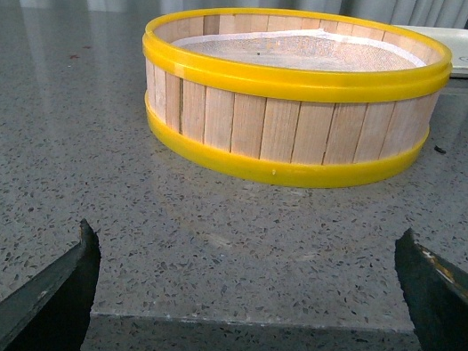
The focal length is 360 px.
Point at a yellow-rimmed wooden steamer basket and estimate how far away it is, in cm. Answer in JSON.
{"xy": [262, 123], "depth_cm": 19.6}
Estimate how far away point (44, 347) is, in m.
0.07
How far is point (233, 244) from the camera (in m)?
0.17
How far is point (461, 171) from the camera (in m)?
0.24
